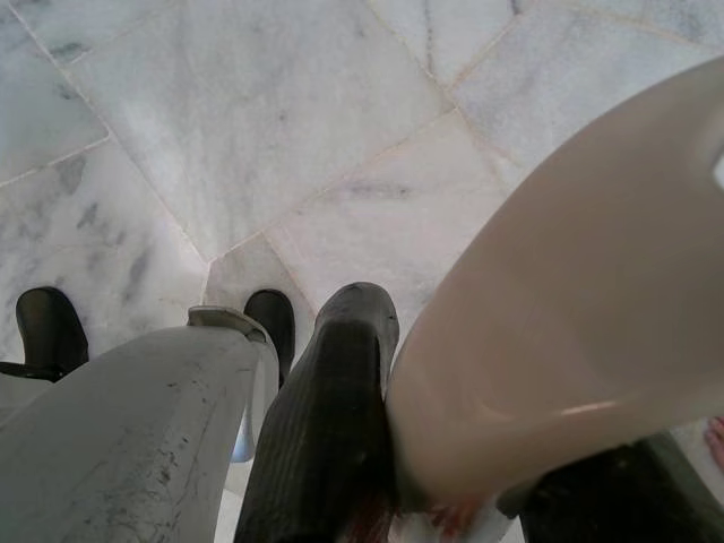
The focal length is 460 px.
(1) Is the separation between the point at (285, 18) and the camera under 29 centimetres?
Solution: no
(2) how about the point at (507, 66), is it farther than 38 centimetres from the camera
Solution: yes
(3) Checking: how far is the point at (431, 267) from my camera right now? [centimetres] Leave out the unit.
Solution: 66.7
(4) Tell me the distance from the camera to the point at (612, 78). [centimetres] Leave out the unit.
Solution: 66.9
